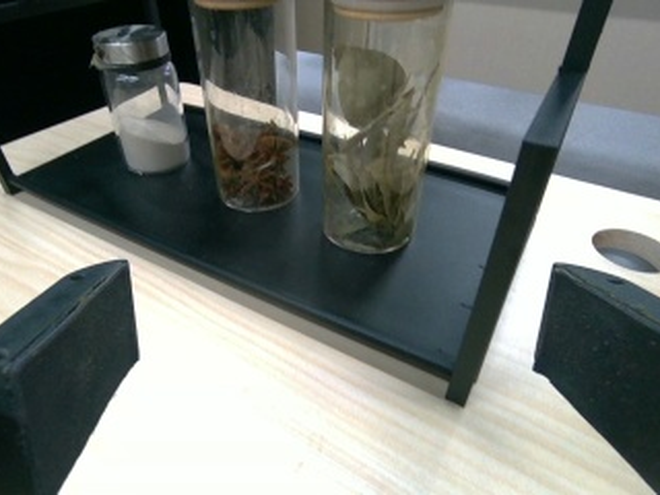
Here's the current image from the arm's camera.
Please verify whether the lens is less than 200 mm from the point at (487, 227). no
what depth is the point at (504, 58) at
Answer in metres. 1.436 m
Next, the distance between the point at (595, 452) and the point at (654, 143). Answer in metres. 2.167 m
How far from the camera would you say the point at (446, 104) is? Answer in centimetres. 220.4 cm
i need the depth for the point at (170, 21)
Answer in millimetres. 1353 mm
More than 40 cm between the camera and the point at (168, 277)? no
